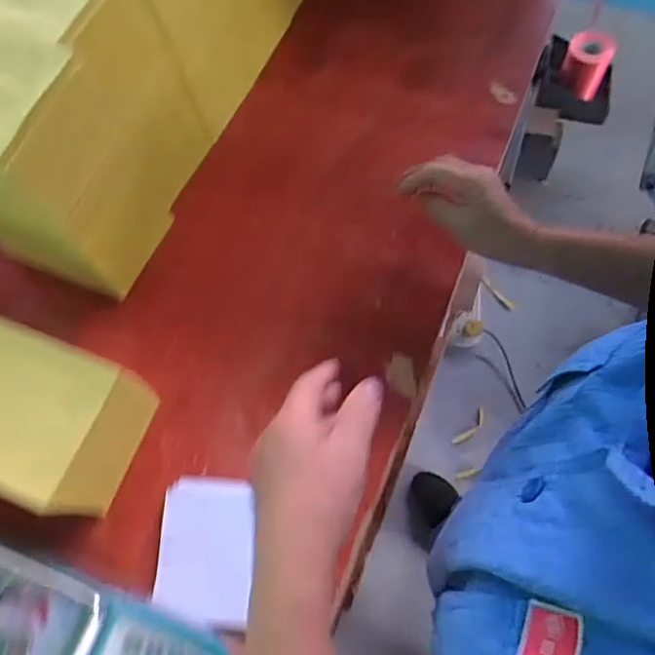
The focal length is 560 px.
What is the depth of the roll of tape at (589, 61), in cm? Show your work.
Edge pixels: (610, 35), (578, 98)
Real size ~ 20.9 cm
Apparent size = sqrt((610 - 578)**2 + (98 - 35)**2) = 71 px
Distance from the camera = focal length * real size / apparent size = 560 * 20.9 / 71 = 164.8 cm
